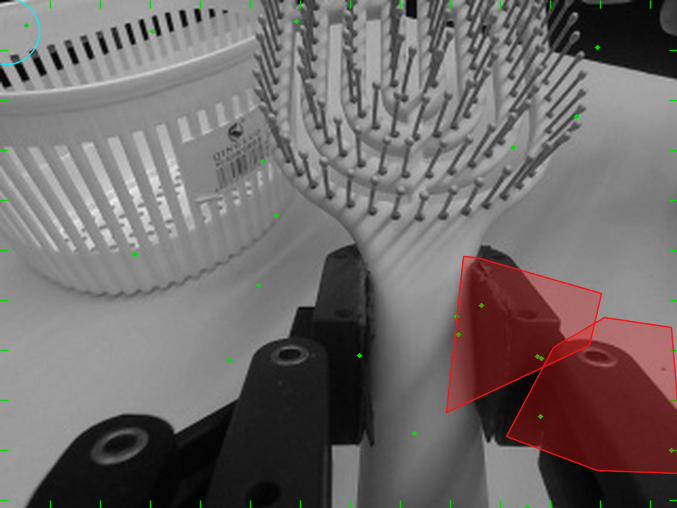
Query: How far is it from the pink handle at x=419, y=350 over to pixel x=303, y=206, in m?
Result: approx 0.191 metres
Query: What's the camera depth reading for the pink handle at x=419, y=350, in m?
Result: About 0.088 metres from the camera.
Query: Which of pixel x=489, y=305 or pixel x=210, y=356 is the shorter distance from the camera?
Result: Should be pixel x=489, y=305.
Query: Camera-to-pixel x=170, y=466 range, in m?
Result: 0.061 metres.
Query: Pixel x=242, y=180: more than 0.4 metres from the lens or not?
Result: No
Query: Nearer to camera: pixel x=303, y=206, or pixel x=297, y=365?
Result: Pixel x=297, y=365.
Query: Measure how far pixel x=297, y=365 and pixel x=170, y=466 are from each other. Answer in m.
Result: ~0.021 metres
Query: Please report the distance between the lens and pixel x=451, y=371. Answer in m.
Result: Pixel x=451, y=371 sits about 0.088 metres away.
